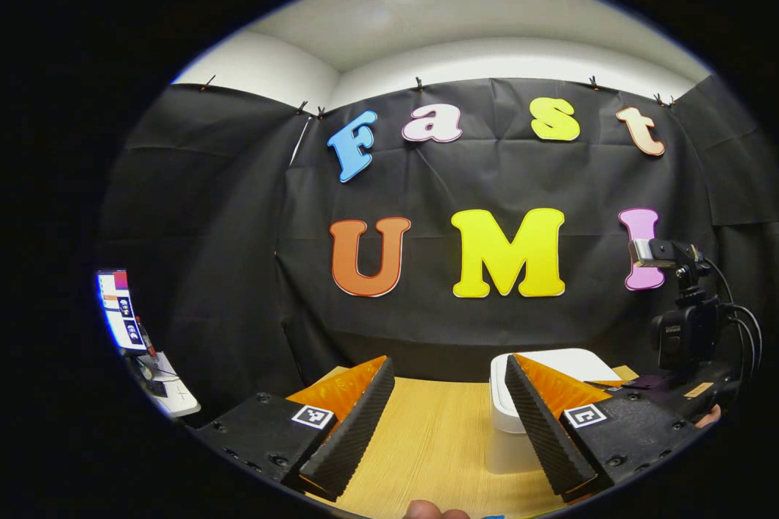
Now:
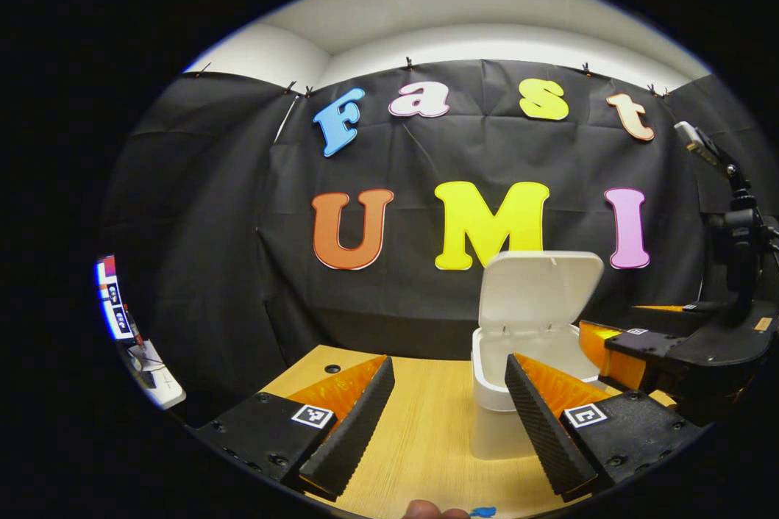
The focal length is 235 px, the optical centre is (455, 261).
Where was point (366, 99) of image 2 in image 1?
[379, 123]
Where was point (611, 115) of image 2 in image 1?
[621, 131]
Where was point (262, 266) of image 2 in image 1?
[280, 289]
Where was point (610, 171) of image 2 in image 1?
[624, 191]
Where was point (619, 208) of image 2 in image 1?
[633, 229]
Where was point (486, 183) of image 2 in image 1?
[502, 210]
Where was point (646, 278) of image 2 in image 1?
[661, 298]
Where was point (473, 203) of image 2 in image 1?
[489, 232]
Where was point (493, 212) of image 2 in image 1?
[509, 240]
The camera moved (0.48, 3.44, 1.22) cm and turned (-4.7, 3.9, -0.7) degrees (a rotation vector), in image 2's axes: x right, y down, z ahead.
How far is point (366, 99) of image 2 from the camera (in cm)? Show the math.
In image 1: (379, 123)
Lens distortion: too large to triangulate
Depth ≈ 61.1 cm
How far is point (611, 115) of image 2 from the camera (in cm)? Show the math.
In image 1: (621, 131)
Lens distortion: too large to triangulate
Depth ≈ 58.6 cm
